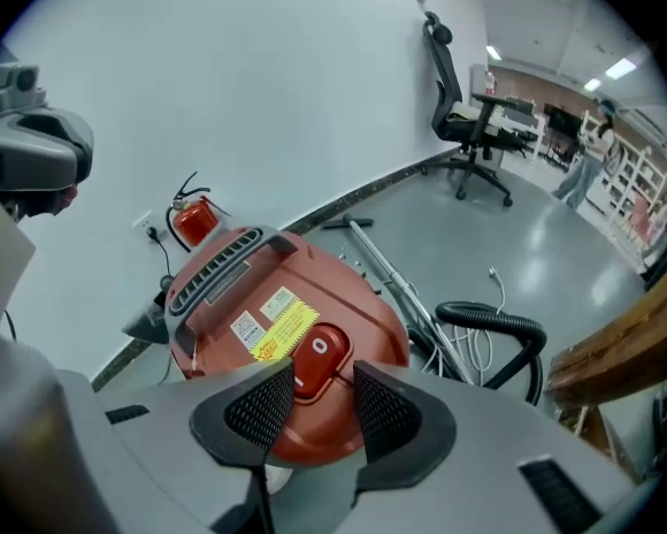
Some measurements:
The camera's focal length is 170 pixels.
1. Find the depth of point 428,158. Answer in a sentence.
Point 428,158 sits about 124.8 centimetres away.
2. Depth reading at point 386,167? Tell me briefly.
101.0 centimetres.
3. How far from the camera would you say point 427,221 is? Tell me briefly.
84.9 centimetres from the camera.
